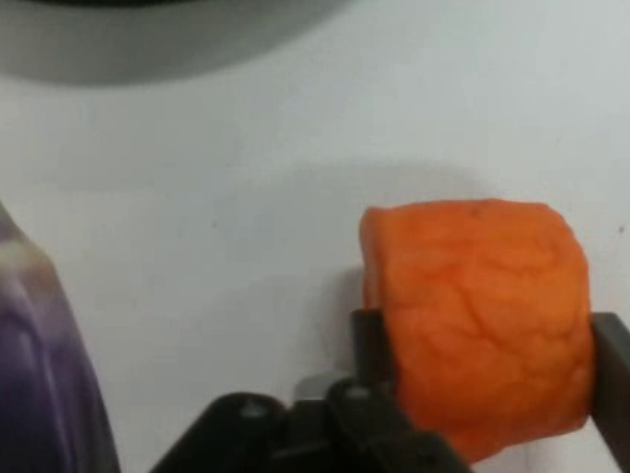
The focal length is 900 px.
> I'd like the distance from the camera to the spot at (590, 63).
The spot at (590, 63) sits about 25.4 centimetres away.
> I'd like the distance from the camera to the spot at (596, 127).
The spot at (596, 127) sits about 25.1 centimetres away.
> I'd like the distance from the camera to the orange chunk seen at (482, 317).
The orange chunk seen at (482, 317) sits about 16.8 centimetres away.
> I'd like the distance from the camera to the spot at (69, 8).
The spot at (69, 8) sits about 27.0 centimetres away.
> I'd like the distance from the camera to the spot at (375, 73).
The spot at (375, 73) sits about 25.8 centimetres away.
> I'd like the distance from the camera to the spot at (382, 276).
The spot at (382, 276) sits about 17.9 centimetres away.
